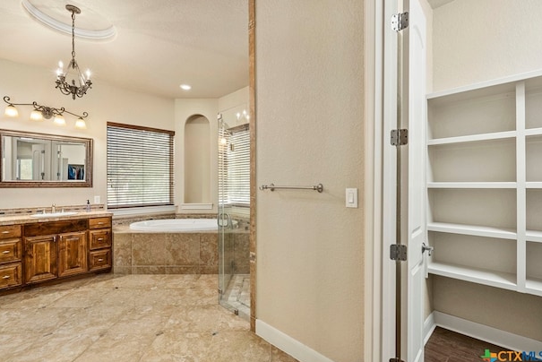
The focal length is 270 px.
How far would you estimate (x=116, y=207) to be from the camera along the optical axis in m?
4.47

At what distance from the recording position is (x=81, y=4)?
2524 millimetres

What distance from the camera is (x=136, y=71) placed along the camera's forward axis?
3869 mm

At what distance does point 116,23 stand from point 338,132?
8.40 feet

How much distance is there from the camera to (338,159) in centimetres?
169

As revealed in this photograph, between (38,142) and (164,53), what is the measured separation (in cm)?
214

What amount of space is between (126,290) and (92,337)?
1.03m

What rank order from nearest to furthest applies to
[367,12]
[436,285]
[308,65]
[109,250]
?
[367,12] → [308,65] → [436,285] → [109,250]

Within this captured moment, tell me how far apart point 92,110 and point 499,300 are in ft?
17.4

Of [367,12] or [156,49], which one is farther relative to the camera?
[156,49]

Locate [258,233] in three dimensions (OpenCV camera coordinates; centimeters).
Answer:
(-10, 43, 224)

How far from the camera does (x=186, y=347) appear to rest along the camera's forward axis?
6.70ft

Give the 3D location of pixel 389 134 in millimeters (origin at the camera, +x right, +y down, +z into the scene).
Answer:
(623, -243, 1443)

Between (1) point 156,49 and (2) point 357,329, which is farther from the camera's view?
(1) point 156,49

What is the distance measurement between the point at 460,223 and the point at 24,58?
5176 millimetres

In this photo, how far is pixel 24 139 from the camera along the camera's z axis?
142 inches

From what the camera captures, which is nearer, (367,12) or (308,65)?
(367,12)

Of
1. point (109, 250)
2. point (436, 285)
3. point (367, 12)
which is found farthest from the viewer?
point (109, 250)

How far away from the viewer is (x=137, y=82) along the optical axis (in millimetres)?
4295

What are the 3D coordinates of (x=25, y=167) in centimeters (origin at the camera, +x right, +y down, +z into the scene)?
(-323, -18, 361)

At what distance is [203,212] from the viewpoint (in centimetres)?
514

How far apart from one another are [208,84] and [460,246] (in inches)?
157

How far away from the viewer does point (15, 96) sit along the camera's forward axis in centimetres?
354
